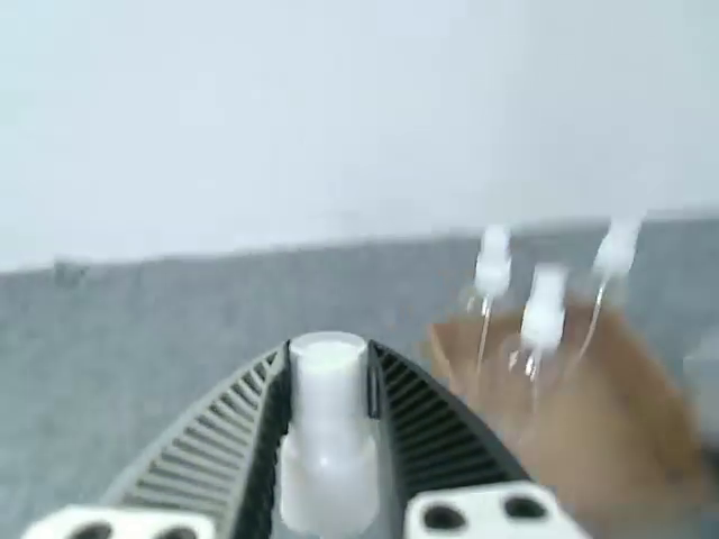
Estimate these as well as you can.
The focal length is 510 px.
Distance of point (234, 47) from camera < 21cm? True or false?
false
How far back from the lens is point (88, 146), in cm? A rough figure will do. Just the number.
44
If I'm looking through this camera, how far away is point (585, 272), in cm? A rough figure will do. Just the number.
53
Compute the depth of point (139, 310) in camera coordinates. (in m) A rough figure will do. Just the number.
0.46
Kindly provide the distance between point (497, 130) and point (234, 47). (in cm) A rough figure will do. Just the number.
26
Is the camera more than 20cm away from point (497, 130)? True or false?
true
